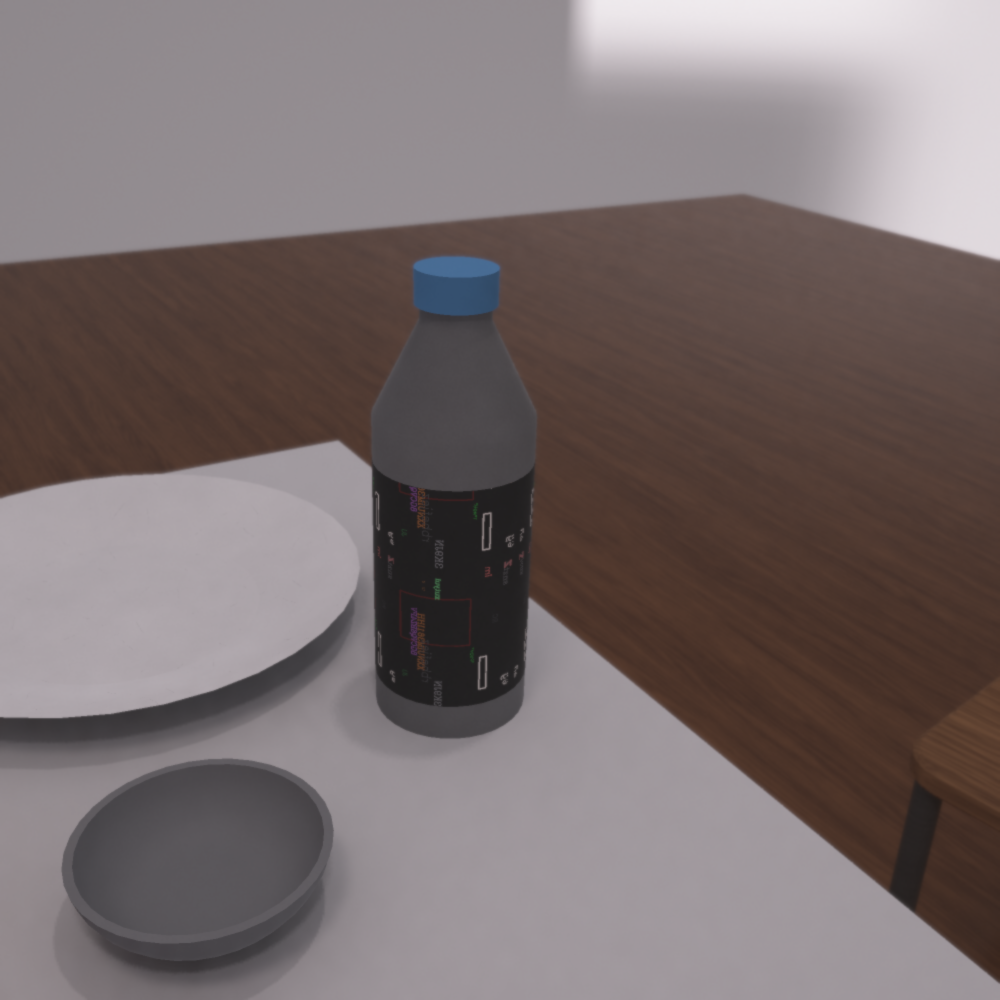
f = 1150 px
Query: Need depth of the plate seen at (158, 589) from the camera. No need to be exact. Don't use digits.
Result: five hundred thirty-four millimetres
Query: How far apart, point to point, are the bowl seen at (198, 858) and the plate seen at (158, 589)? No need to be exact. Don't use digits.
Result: one hundred eighty-four millimetres
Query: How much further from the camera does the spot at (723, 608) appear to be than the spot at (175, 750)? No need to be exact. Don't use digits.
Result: one thousand seven hundred sixty-one millimetres
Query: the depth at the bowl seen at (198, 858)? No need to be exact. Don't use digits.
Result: three hundred seventy-seven millimetres
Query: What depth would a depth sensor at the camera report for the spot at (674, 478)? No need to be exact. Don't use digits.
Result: two thousand seven hundred forty-one millimetres
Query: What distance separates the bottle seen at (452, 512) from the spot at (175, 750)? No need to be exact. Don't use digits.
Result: one hundred forty-two millimetres
